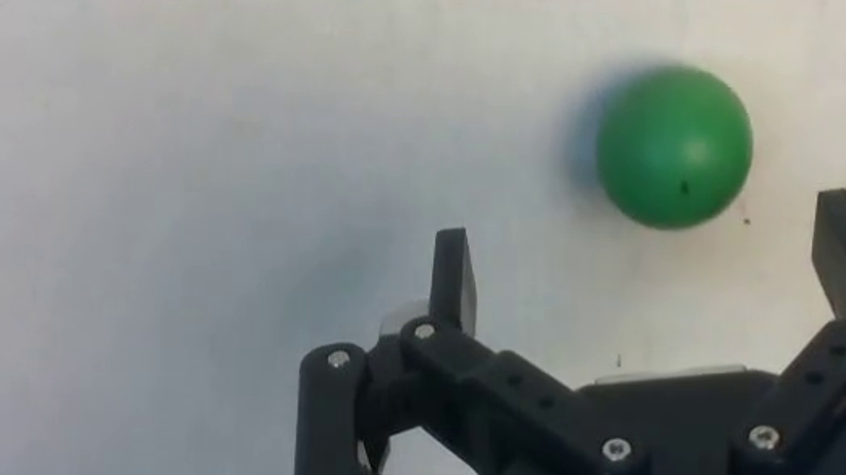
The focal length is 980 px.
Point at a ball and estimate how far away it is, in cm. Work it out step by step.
Position in the image: (675, 146)
Endpoints: (619, 211), (714, 76)
Span in the image = sqrt((714 - 619)^2 + (211 - 76)^2) = 165 px
Real span: about 4.3 cm
Distance = focal length * real span / span in the image = 980 * 4.3 / 165 = 25.5 cm
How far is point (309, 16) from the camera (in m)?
0.270
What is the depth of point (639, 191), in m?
0.264
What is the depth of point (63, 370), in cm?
33.8
